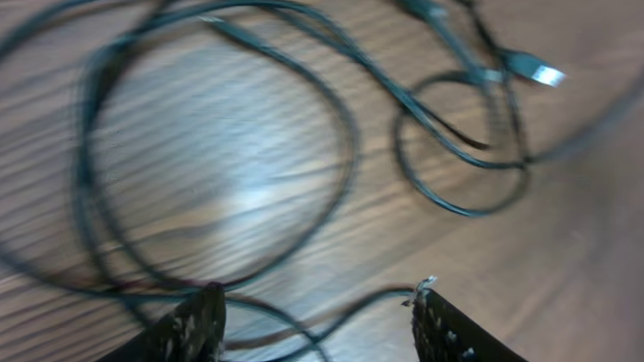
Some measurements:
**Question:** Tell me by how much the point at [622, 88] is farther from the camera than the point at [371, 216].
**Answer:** 92 millimeters

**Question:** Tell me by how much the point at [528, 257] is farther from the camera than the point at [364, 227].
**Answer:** 47 millimeters

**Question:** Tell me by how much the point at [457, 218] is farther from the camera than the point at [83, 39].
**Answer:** 73 millimeters

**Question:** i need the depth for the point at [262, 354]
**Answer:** 193 millimeters

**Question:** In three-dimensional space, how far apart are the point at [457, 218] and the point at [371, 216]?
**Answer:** 70 millimeters

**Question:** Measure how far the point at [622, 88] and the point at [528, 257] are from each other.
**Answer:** 195 millimeters

